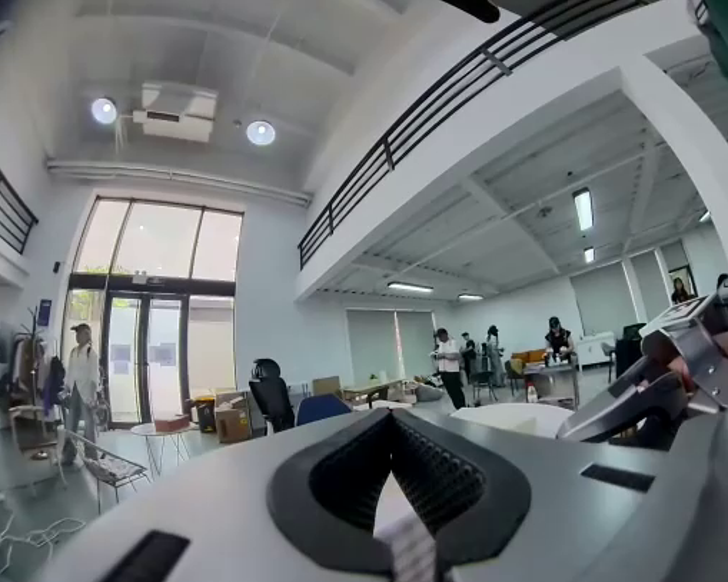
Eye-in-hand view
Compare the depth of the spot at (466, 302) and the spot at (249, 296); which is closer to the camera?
spot at (249, 296)

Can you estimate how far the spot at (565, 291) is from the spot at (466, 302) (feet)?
9.6

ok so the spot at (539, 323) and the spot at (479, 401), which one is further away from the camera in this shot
spot at (539, 323)

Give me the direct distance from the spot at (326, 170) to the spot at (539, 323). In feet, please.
21.5

